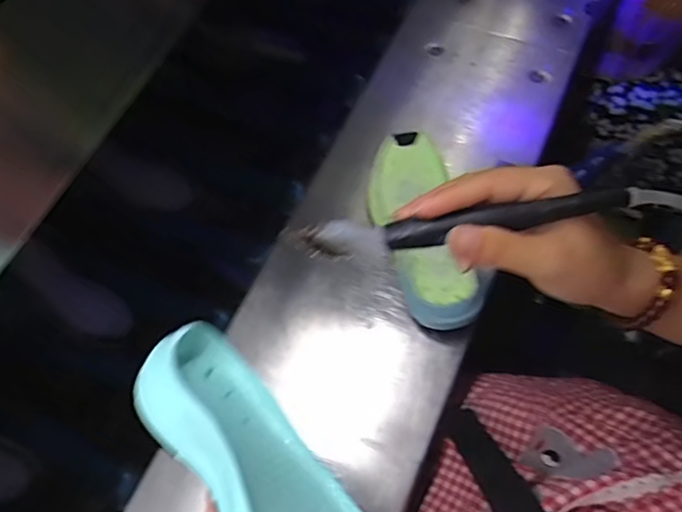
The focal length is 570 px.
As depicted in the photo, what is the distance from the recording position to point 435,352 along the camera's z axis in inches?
22.87

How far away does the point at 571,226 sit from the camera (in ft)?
0.940

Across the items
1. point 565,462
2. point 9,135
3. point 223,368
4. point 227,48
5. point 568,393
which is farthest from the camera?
point 227,48

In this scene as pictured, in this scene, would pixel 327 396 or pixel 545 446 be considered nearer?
pixel 545 446

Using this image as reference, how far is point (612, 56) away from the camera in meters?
0.894

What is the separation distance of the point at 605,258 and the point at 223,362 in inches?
8.98

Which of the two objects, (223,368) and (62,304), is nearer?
(223,368)

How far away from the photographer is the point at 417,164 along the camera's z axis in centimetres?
65.2

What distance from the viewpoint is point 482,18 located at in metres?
0.789

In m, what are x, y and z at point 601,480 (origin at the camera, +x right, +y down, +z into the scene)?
(0.183, 0.158, 0.399)

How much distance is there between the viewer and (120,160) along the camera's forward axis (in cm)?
68.7

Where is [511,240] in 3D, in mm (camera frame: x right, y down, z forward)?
(85, -8, 284)

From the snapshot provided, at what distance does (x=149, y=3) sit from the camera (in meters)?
0.711

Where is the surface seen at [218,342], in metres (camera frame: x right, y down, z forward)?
(-0.077, 0.054, 0.356)

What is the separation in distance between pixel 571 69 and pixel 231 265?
52.0cm

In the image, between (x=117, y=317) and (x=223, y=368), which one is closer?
(x=223, y=368)

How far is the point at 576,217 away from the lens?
286 mm

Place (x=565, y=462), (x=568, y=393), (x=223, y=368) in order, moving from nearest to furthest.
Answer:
(x=223, y=368) → (x=565, y=462) → (x=568, y=393)

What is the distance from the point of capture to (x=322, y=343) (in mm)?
600

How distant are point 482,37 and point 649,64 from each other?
0.917 ft

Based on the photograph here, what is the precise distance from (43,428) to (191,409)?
41.1 centimetres

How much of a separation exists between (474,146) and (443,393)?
12.19 inches

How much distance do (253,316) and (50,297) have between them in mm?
234
